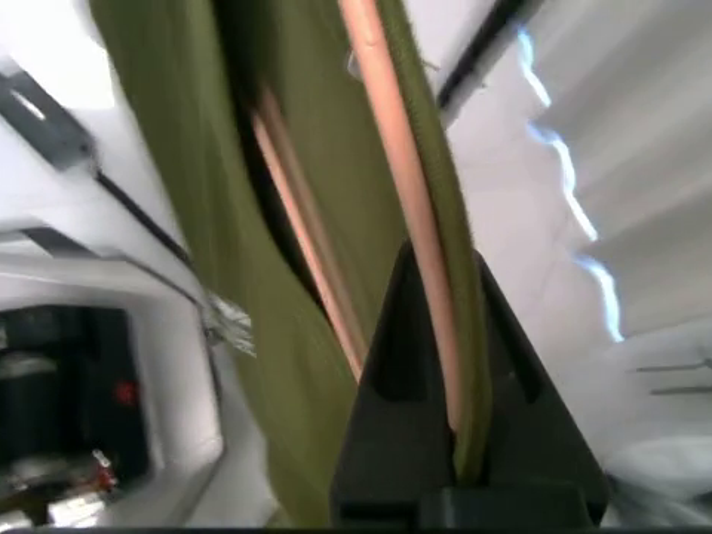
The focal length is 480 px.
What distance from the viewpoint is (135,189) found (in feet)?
3.716

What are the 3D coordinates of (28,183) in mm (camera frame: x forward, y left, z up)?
(1078, 694, 179)

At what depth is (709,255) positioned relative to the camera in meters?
1.006

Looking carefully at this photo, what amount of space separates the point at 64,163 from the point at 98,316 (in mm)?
471

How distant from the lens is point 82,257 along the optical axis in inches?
33.43

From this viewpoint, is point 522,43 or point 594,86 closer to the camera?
point 594,86

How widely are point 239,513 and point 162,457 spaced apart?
0.319m

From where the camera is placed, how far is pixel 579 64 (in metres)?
1.281

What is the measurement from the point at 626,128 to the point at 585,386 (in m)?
0.964

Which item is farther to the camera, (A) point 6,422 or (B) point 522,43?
(B) point 522,43

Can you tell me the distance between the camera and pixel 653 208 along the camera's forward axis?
113.8 cm

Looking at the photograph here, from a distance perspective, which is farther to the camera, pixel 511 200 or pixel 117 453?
pixel 511 200

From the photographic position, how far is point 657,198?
112.2 centimetres

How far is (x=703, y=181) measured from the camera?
1.003 m

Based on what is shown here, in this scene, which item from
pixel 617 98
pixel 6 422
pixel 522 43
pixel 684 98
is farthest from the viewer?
pixel 522 43

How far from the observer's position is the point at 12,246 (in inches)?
32.89

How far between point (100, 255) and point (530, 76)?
4.272 feet

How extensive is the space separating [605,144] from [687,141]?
245 millimetres

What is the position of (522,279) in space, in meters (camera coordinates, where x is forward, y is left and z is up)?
(1.278, -0.452, -0.033)

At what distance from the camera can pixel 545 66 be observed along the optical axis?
1419 mm

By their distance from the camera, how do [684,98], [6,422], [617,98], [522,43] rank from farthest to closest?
[522,43] → [617,98] → [684,98] → [6,422]

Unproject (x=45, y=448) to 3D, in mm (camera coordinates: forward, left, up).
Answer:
(765, 469, -276)

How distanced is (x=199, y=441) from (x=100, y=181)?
66.5cm
